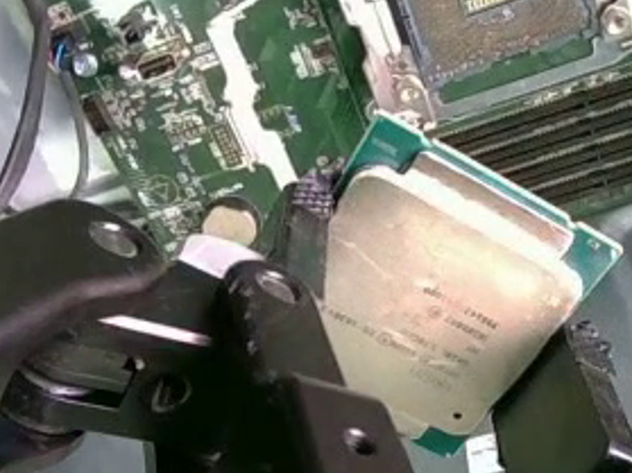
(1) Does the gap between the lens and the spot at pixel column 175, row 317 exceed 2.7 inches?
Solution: yes
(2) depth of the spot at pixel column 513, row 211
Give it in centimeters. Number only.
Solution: 14.8
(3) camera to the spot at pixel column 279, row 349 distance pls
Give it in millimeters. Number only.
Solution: 103
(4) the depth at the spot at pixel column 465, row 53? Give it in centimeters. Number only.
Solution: 30.0
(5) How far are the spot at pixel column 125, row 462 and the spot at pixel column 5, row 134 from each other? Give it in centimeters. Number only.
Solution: 12.9
